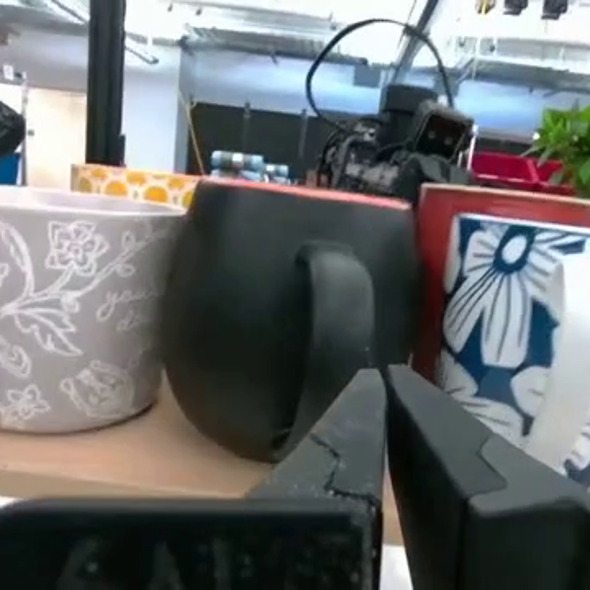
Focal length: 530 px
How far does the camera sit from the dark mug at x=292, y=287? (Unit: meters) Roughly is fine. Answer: 0.17
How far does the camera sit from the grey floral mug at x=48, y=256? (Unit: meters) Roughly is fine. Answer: 0.18
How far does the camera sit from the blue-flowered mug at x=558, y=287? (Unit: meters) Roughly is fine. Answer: 0.16
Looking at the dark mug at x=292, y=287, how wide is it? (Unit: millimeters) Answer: 94
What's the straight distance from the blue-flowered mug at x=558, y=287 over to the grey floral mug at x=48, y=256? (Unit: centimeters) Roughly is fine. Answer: 17
